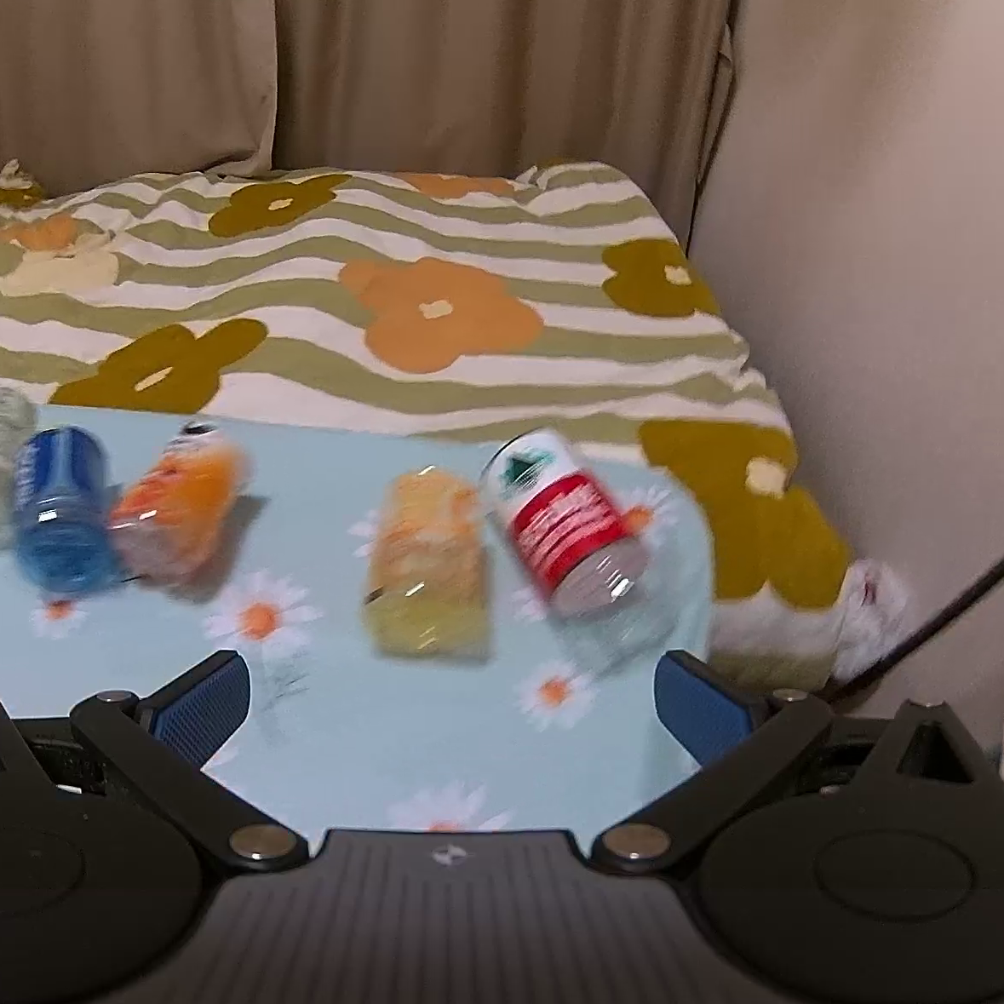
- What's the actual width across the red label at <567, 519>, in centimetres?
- About 5.4 cm, judging by the image.
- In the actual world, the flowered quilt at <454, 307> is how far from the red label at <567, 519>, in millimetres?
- My estimate is 610 mm.
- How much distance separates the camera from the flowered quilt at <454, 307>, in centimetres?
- 84.9 cm, roughly.
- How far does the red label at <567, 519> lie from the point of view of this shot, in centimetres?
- I'd estimate 31.4 cm.
